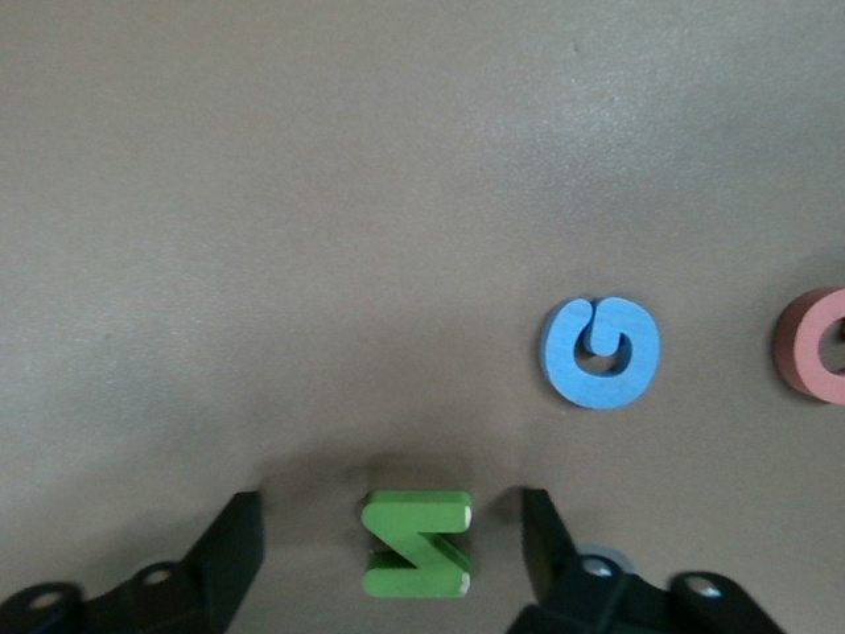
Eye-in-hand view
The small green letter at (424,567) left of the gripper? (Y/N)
N.
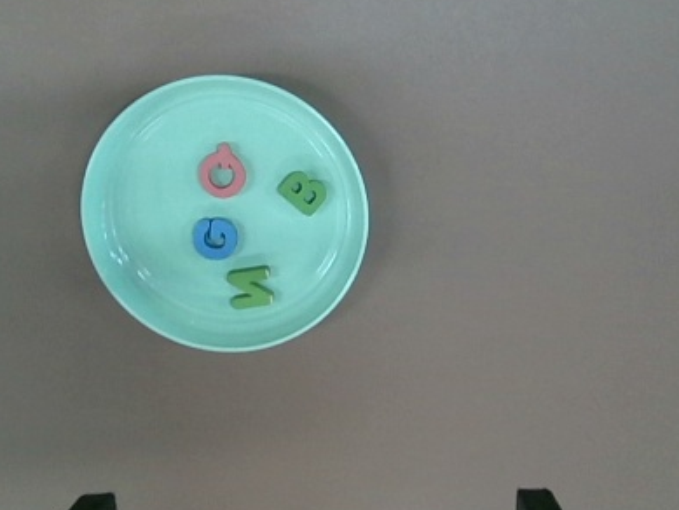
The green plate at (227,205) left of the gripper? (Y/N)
Y.
